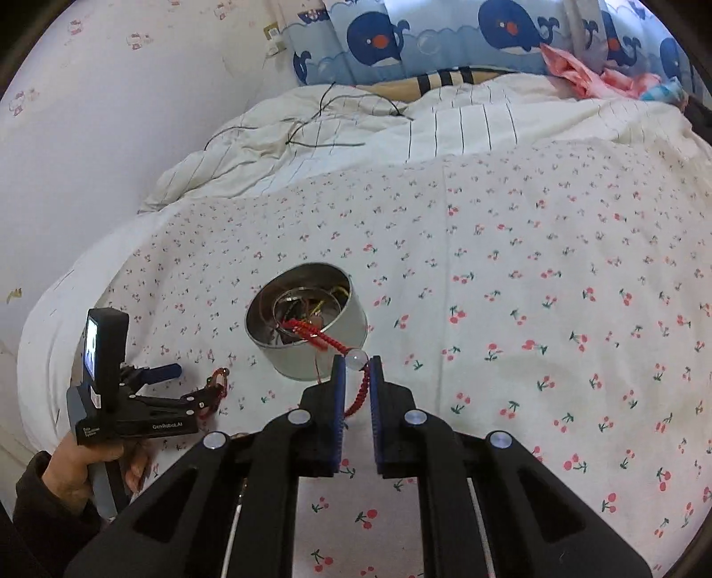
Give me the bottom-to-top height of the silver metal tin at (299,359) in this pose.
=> 4.2 cm
